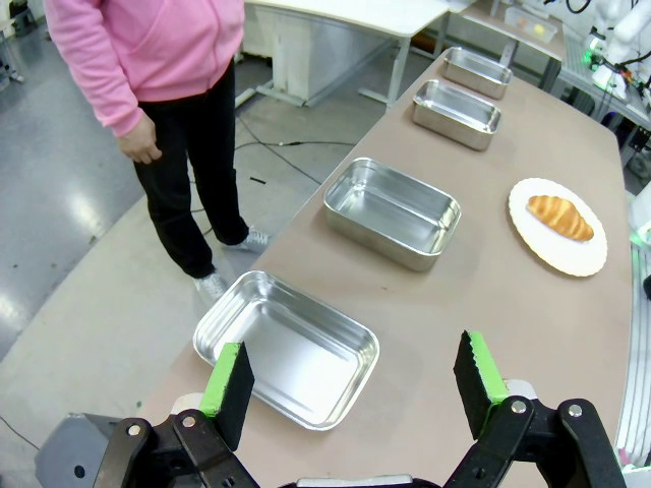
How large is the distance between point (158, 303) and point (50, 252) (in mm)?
724

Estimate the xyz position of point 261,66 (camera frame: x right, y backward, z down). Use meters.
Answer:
(-0.540, -2.491, -1.492)

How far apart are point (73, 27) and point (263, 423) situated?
2.175 feet

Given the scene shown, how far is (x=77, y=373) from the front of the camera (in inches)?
44.75

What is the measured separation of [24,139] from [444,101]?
2851 mm

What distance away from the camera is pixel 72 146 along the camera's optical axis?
189.1 cm

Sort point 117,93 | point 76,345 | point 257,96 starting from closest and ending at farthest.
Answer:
point 117,93, point 76,345, point 257,96

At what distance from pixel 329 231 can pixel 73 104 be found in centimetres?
287.3

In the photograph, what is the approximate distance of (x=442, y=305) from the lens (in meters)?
0.492

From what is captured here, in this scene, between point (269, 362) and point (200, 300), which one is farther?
point (200, 300)

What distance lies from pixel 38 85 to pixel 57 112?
916 mm

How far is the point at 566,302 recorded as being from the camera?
509mm

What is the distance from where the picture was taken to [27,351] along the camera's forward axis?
1144 mm

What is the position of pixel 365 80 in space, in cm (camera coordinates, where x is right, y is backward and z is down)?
(24.4, -250.7, -135.7)

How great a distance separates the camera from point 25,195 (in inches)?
63.78

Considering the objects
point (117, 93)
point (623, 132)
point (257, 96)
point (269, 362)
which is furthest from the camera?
point (257, 96)

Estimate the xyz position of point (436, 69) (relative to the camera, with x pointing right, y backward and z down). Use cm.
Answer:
(27.8, -86.5, -51.7)

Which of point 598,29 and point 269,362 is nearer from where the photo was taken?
point 269,362

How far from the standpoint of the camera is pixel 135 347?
1.232 meters

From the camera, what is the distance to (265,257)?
51.3 cm

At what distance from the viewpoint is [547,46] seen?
1.294 m

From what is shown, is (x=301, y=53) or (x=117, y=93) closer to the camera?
(x=117, y=93)

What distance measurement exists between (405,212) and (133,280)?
4.165 ft
